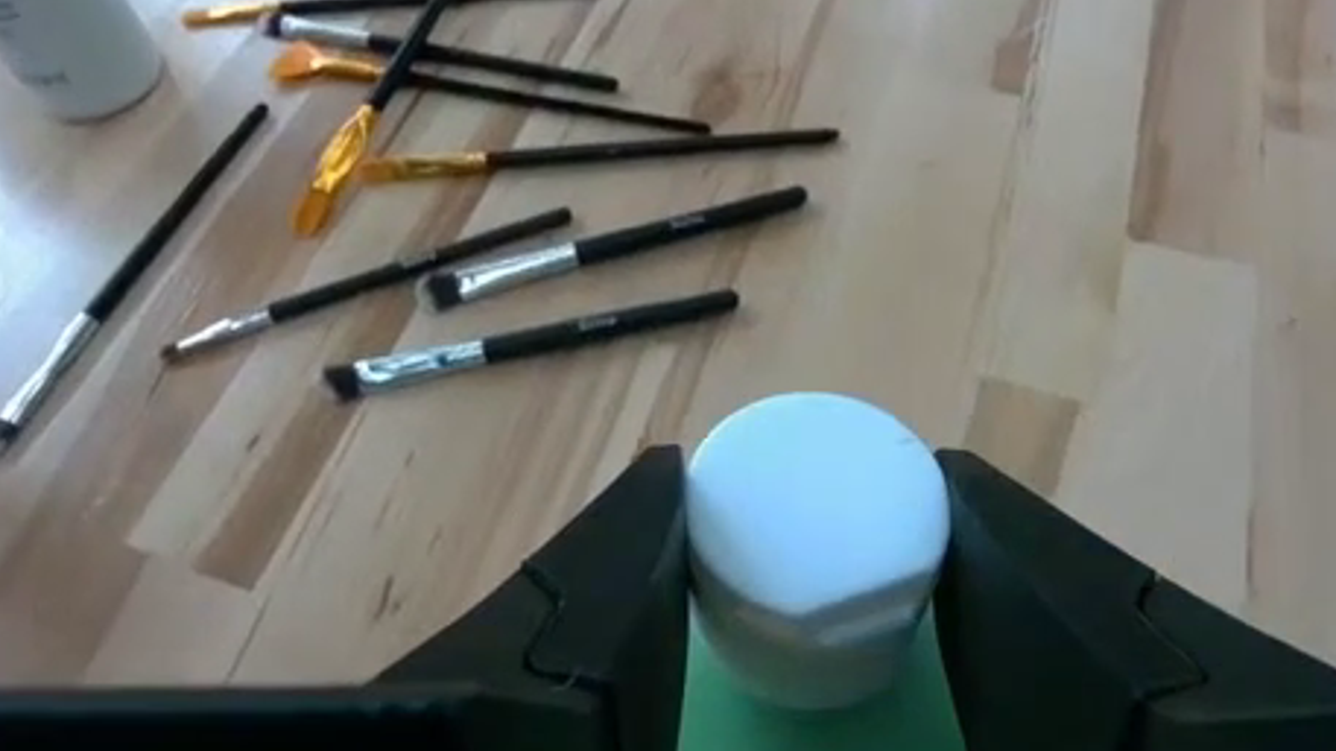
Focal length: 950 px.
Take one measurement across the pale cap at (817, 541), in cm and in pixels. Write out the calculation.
Actual size ≈ 3.2 cm
Opposite edges: (817, 393), (817, 708)
Apparent size = 708 - 393 = 315 px
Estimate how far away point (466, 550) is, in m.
0.271
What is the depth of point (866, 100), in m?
0.362
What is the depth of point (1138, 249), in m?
0.324
